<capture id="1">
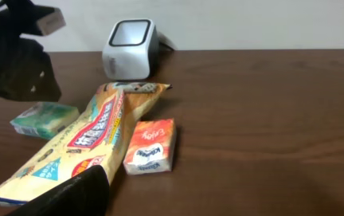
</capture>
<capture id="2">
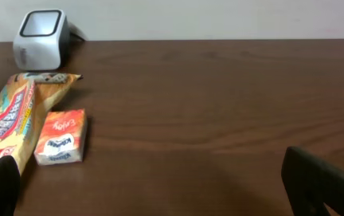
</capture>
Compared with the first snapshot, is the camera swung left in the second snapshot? no
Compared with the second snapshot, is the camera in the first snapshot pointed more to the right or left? left
